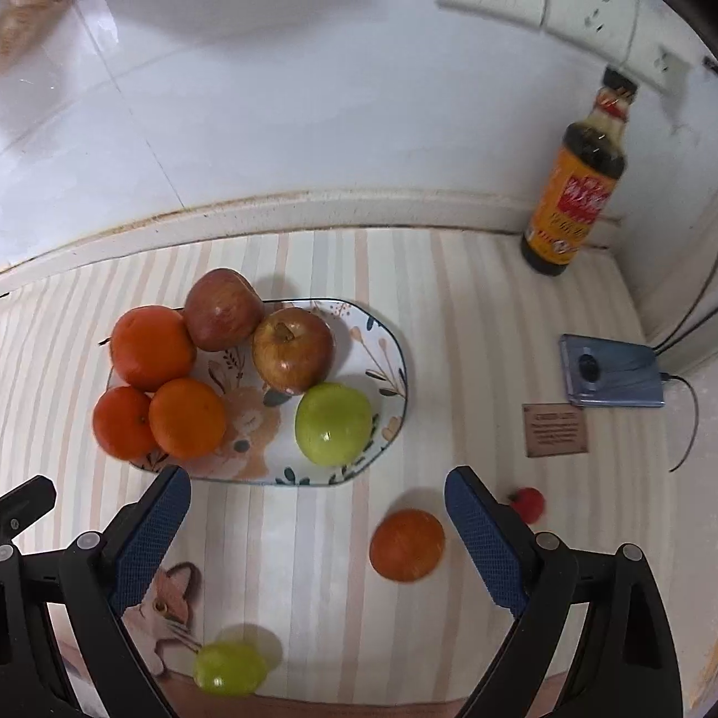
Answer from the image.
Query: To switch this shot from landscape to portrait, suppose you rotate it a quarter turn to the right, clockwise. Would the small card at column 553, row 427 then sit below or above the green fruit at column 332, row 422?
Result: below
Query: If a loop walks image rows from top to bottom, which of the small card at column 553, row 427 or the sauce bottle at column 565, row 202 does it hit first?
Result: the sauce bottle
